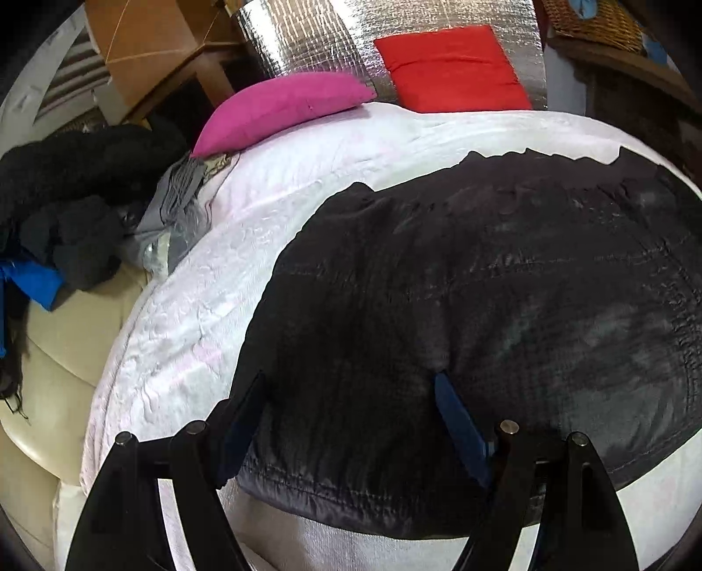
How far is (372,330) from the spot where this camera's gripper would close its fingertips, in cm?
2.3

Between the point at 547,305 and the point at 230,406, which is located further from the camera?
the point at 547,305

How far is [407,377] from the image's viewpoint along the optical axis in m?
0.110

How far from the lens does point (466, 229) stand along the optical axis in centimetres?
15.1

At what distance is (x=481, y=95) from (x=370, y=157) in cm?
44.3

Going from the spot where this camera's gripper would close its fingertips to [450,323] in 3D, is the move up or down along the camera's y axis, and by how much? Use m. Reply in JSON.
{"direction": "up", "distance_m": 0.024}

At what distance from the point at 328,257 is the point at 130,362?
0.401 meters

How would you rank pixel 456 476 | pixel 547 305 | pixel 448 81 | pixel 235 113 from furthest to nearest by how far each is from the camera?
1. pixel 448 81
2. pixel 235 113
3. pixel 547 305
4. pixel 456 476

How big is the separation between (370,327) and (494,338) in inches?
2.36

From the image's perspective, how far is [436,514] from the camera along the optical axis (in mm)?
69

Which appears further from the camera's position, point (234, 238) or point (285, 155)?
point (285, 155)

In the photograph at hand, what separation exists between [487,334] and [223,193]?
610 mm

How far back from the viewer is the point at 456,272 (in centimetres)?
13.4

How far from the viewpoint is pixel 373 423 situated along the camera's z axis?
10.0 cm

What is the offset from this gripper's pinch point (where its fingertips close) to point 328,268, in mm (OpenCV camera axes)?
(-13, -55, 37)

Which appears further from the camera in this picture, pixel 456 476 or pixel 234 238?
pixel 234 238

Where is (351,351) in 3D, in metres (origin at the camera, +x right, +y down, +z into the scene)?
(0.001, 0.024, 0.125)

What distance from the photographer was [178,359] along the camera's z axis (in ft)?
0.893

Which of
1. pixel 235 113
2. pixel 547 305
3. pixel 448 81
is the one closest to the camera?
pixel 547 305

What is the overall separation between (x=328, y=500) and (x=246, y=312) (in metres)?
0.220

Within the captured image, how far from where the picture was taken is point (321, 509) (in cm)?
8.1

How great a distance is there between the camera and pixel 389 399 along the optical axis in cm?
10.6

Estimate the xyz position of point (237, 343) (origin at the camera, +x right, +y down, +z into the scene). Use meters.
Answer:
(-0.111, 0.042, 0.248)

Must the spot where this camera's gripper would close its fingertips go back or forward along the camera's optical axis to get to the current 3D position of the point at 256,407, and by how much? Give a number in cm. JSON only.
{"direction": "back", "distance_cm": 3.8}

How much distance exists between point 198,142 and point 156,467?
65.5 cm

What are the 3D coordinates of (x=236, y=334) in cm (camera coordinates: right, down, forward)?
(-11.4, 3.4, 25.4)

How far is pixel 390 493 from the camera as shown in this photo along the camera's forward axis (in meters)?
0.078
